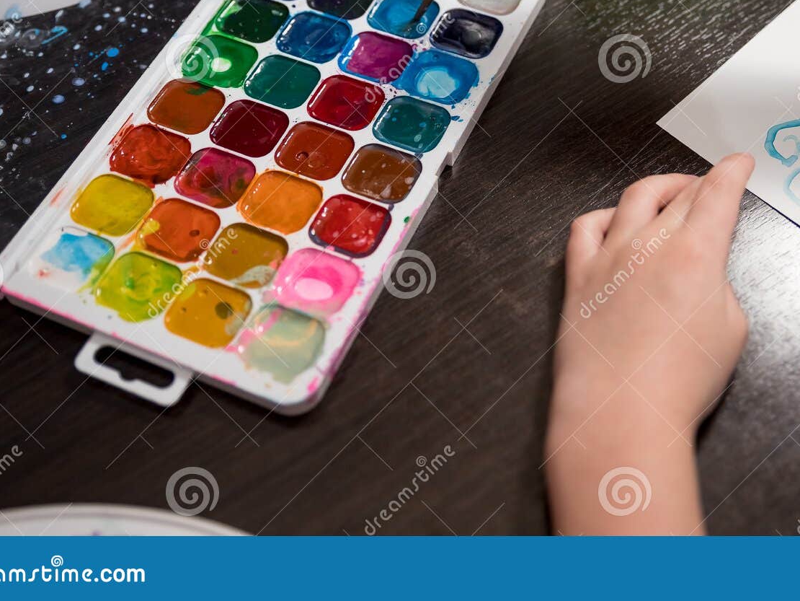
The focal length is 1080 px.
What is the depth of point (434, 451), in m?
0.338
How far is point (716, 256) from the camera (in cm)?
35.4
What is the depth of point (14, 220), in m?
0.368
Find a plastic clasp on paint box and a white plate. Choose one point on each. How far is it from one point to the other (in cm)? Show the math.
Plastic clasp on paint box: pixel (128, 383), depth ≈ 34.6 cm
White plate: pixel (88, 521), depth ≈ 32.9 cm
Offset in the image plane ≈ 3.9 cm
Depth offset = 34.6 - 32.9 = 1.7 cm
Distance = sqrt(offset in the image plane^2 + depth offset^2) = sqrt(3.9^2 + 1.7^2) = 4.3 cm
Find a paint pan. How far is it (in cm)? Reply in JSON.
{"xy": [273, 158], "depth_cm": 37.6}
